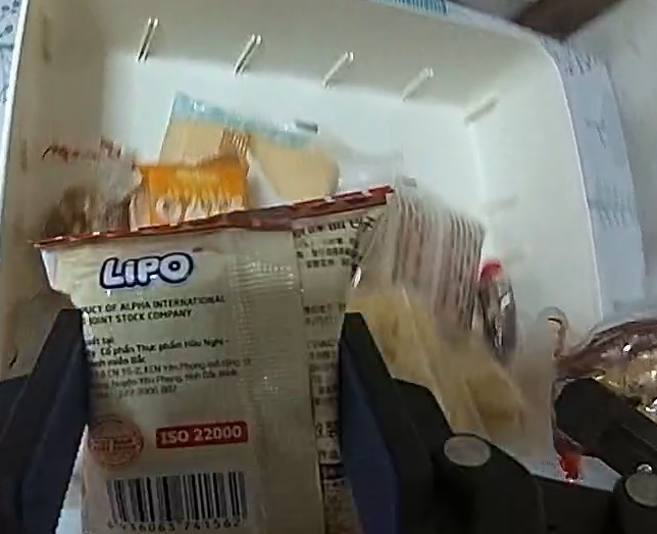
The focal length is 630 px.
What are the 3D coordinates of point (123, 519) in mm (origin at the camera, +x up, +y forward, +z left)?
(-50, 111, 37)

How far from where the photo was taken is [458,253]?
359 mm

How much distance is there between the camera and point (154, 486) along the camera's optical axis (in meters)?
0.110

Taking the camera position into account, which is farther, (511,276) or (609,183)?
(609,183)

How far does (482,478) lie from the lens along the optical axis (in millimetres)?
80

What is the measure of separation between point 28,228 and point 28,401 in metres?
0.217

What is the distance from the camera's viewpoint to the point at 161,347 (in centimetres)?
11.0

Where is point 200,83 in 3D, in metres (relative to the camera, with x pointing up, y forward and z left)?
(0.108, 0.353, 0.074)

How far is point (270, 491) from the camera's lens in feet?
0.372

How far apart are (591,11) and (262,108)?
43.7 cm

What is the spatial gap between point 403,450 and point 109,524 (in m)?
0.062

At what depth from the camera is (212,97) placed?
356 mm

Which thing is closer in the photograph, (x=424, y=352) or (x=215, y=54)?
(x=424, y=352)

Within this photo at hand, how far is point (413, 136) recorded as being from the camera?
41.9 cm

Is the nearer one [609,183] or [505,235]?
[505,235]

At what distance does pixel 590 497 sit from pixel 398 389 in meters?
0.037

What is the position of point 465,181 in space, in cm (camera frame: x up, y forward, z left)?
(5.7, 43.2, -9.7)

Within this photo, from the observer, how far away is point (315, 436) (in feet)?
0.376

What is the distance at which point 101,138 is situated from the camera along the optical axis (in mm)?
320

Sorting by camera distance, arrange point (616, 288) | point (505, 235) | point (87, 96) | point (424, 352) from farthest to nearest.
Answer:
point (616, 288)
point (505, 235)
point (87, 96)
point (424, 352)

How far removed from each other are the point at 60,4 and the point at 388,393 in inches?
10.75

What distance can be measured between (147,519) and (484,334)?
26.8 cm

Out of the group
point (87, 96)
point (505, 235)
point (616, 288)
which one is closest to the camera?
point (87, 96)
